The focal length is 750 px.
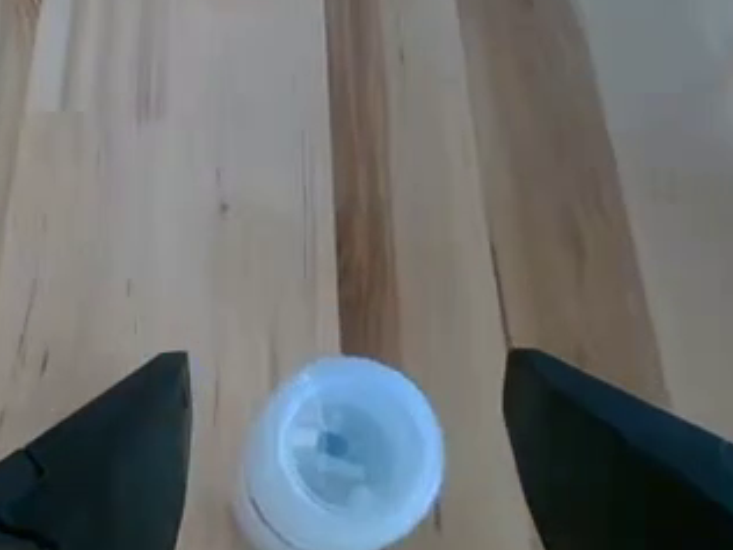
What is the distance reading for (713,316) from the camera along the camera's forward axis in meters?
0.222

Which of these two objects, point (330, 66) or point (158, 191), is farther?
point (330, 66)

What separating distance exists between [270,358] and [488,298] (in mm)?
62

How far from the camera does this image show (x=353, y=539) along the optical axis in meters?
0.145

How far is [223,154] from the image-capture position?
0.211m

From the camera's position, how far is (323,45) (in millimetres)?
233

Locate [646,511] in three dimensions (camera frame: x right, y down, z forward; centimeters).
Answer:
(2.7, 2.3, 7.6)

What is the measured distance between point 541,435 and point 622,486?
1.8 cm

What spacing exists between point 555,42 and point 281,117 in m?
0.097

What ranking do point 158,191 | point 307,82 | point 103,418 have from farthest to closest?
point 307,82
point 158,191
point 103,418

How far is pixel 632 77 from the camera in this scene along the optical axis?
252mm

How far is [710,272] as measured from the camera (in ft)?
0.748

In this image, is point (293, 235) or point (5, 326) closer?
point (5, 326)

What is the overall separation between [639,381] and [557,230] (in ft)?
0.153

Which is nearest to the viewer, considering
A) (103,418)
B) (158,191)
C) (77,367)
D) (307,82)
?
(103,418)

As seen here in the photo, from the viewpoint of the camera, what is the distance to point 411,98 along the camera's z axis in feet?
0.760

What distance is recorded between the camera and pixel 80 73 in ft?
0.695

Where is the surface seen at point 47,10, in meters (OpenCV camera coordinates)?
(-0.097, -0.081, 0.218)

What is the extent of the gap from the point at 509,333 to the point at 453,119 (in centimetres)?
6.8

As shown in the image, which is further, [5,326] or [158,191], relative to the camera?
[158,191]

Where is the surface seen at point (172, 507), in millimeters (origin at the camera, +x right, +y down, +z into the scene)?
(-24, 29, 92)

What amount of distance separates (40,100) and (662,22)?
20.6 cm

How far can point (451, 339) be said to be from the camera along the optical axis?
203mm
